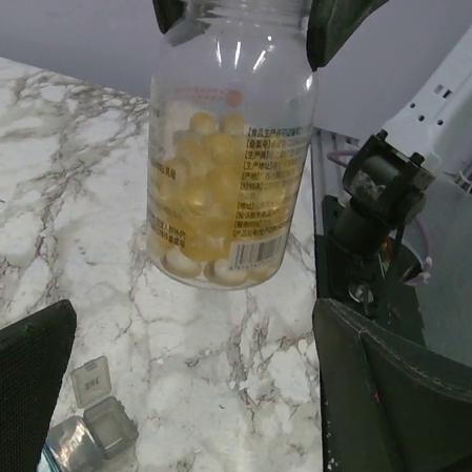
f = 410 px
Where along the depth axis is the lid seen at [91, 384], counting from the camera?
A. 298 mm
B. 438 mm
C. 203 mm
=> A.
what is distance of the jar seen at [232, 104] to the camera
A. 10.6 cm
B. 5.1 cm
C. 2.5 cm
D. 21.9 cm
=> A.
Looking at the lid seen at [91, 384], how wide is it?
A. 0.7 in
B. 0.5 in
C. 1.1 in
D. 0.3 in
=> C.
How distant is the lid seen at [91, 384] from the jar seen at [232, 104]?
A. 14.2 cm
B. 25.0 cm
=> B.
